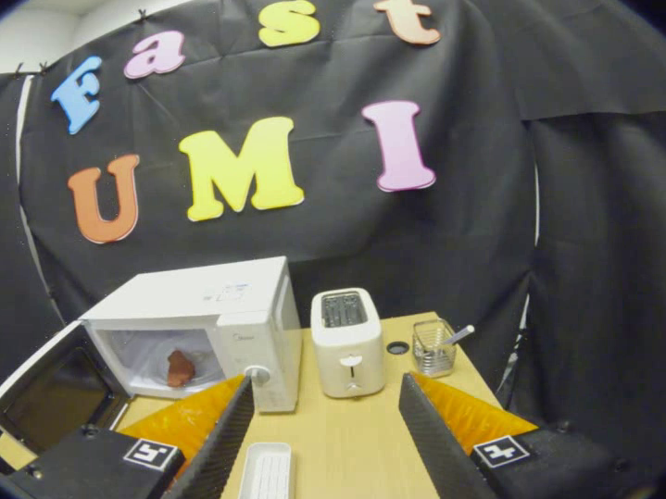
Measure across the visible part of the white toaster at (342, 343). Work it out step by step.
Actual size ≈ 11.2 cm
Edge pixels: (314, 347), (380, 338)
Size in pixels = sqrt((380 - 314)^2 + (347 - 338)^2) = 67 px
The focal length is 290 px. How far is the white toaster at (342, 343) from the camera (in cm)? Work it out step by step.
Depth = focal length * actual size / size in pixels = 290 * 11.2 / 67 = 48.5 cm
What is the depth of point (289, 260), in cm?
86.5
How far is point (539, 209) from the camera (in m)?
0.674
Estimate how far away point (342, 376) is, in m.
0.485
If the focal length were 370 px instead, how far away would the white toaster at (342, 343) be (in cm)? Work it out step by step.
Depth = focal length * actual size / size in pixels = 370 * 11.2 / 67 = 61.9 cm
